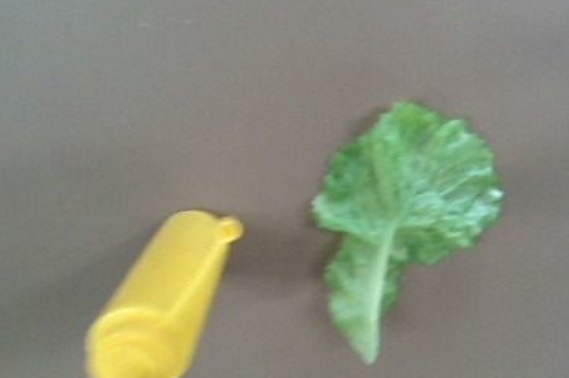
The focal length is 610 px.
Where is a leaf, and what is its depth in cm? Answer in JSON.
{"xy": [410, 193], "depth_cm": 39.2}
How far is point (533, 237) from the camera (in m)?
0.429
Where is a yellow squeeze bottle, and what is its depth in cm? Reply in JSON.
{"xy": [144, 335], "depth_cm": 27.3}
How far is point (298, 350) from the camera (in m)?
0.451
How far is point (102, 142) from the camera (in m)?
0.393
